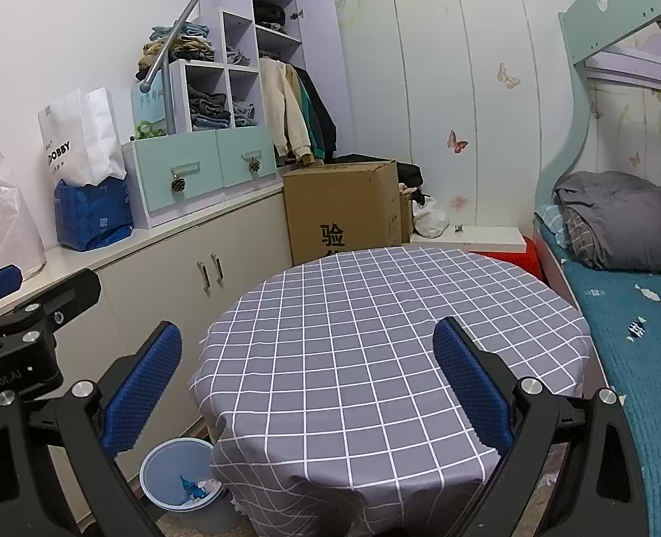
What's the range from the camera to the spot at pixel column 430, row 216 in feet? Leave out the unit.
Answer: 5.4
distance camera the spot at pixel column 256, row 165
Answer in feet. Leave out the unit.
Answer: 4.3
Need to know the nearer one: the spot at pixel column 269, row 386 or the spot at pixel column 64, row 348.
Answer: spot at pixel column 269, row 386
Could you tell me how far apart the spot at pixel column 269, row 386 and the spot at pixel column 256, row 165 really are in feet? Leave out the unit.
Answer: 3.8
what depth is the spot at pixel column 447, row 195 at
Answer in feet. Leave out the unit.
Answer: 5.8
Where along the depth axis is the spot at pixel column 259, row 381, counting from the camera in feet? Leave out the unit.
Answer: 1.2
